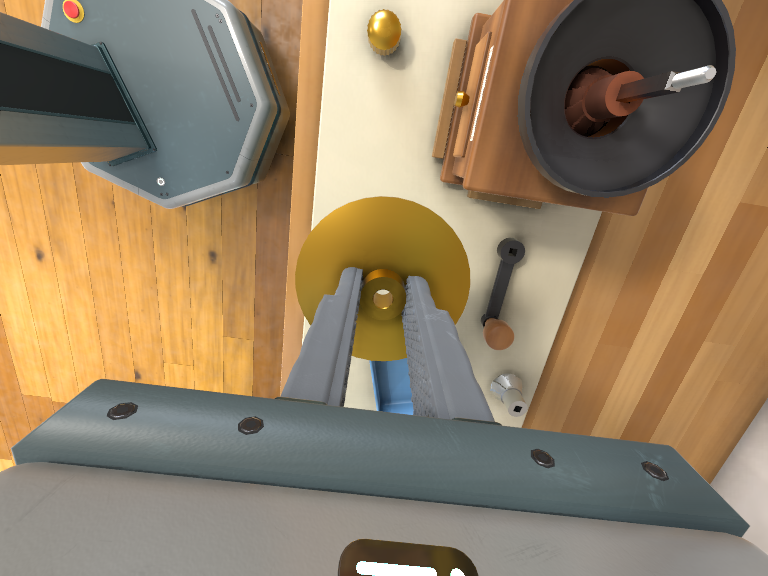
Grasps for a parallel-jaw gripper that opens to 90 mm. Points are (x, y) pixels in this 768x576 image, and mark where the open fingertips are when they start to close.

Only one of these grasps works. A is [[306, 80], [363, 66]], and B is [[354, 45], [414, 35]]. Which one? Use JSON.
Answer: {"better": "B", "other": "misses"}

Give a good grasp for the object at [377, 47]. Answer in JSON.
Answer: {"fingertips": [[354, 34], [412, 36]]}

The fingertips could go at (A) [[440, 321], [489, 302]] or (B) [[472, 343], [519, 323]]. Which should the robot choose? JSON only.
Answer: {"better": "B", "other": "slips"}

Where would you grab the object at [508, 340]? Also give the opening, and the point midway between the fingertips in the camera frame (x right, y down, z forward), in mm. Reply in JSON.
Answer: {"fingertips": [[471, 336], [513, 313]], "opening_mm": 50, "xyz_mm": [113, 39, 369]}

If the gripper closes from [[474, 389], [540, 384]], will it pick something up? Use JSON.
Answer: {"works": true}

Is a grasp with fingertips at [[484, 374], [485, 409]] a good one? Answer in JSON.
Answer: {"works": false, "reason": "slips"}

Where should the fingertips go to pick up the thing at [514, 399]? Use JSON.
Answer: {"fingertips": [[505, 412], [509, 365]]}

